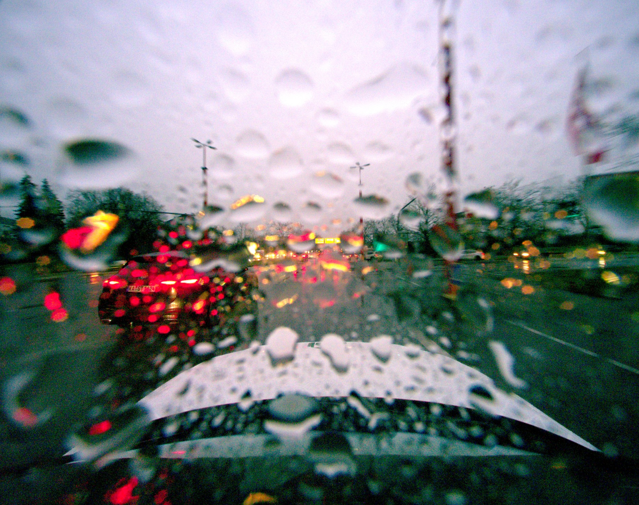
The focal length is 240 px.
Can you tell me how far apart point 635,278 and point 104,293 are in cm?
1719

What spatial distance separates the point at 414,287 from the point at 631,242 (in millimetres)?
76802

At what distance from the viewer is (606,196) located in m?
10.3

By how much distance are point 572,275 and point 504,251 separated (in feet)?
123

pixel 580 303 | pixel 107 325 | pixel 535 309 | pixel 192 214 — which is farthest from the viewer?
pixel 192 214

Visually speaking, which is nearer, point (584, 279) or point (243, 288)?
point (243, 288)

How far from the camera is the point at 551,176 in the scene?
6.36 meters

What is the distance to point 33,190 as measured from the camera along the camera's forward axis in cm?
5497

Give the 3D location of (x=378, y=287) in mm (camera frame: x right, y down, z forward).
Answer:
(2441, 1598, 10780)

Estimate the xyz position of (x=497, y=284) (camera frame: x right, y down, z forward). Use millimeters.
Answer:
(7381, 1390, 10186)

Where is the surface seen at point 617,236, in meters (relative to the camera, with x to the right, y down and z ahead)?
(63.54, -3.23, 51.83)

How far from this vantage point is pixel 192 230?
22743 millimetres

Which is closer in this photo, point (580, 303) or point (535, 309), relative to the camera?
point (535, 309)

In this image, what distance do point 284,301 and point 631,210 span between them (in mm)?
16303

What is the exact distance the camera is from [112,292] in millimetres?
3511

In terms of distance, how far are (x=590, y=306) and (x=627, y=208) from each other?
26.7 feet

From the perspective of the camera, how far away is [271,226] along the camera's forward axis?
196 feet

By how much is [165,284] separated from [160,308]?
14.5 inches

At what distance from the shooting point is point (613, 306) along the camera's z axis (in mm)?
6153

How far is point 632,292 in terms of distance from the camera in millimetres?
7376

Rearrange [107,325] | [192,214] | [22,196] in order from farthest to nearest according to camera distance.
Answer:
[22,196] > [192,214] > [107,325]

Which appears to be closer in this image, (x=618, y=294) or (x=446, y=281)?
(x=446, y=281)

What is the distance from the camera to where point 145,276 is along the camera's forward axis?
3651 millimetres
